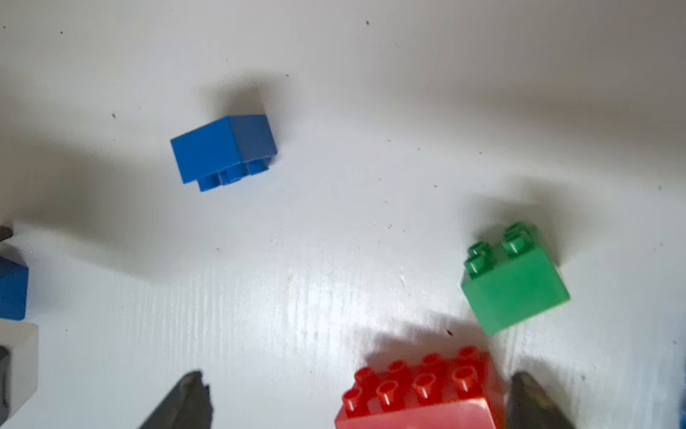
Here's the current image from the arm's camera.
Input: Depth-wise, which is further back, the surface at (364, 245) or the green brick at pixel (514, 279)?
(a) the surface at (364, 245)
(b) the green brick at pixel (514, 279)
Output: (a) the surface at (364, 245)
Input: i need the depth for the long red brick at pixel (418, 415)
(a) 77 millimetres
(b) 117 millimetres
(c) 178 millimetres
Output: (c) 178 millimetres
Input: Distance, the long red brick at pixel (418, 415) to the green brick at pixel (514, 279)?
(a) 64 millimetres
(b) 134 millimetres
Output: (a) 64 millimetres
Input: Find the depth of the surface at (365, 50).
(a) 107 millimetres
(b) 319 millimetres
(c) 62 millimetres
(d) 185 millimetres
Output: (d) 185 millimetres
